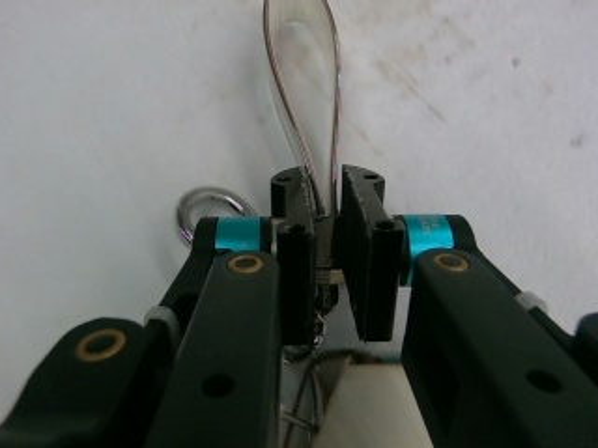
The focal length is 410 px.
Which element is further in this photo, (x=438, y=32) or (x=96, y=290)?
(x=438, y=32)

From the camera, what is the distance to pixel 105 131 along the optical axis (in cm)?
12.5

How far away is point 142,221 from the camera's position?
11.5cm

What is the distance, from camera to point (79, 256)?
112mm

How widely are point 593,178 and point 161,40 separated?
140 mm

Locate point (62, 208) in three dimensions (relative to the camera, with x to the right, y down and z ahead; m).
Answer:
(-0.069, -0.005, 0.117)

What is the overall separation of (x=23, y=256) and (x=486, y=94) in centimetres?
14.5

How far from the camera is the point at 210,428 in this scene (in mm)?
45

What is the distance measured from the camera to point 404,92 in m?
0.13

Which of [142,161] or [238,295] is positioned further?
[142,161]

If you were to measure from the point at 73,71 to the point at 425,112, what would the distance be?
4.50 inches

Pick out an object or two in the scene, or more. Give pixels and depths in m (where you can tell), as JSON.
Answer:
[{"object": "small metal ring", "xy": [208, 206]}, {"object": "white table", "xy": [36, 112], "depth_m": 0.128}]

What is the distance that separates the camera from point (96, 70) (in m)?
0.13

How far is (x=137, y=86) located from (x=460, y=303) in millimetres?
116

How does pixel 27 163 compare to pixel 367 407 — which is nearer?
pixel 367 407

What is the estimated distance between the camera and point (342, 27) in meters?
0.14

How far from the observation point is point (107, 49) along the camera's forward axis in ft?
0.44

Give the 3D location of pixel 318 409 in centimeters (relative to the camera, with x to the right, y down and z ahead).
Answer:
(0.5, 4.6, 10.0)
